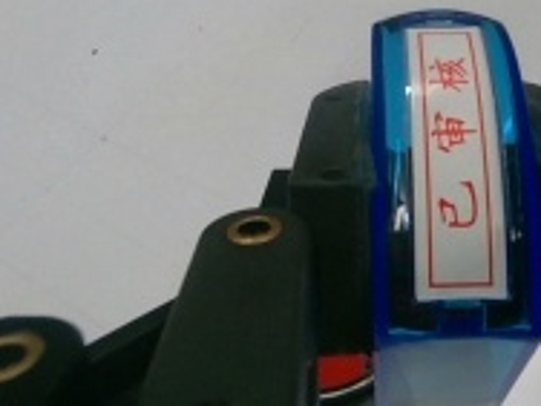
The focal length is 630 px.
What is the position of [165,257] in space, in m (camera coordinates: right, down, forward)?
(-0.036, 0.019, 0.239)

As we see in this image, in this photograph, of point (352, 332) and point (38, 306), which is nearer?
point (352, 332)

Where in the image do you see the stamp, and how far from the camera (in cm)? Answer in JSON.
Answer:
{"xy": [453, 208], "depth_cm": 8.0}

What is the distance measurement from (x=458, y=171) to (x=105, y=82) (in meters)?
0.241

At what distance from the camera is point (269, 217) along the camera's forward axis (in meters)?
0.079

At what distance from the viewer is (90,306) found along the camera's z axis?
0.234m

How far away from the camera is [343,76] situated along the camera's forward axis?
27.2 centimetres

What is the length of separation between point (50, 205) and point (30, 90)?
2.65 inches

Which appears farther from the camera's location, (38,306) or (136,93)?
(136,93)

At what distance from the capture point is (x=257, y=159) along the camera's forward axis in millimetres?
256

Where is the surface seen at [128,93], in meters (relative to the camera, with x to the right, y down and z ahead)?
(-0.060, -0.048, 0.290)

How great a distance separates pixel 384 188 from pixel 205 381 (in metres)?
0.038

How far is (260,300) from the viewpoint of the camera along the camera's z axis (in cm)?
6.5

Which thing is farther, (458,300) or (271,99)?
(271,99)

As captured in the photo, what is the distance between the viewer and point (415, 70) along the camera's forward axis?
0.285 ft

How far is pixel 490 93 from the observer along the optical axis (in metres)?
0.084

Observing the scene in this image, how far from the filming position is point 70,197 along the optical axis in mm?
263

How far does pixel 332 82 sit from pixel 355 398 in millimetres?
141
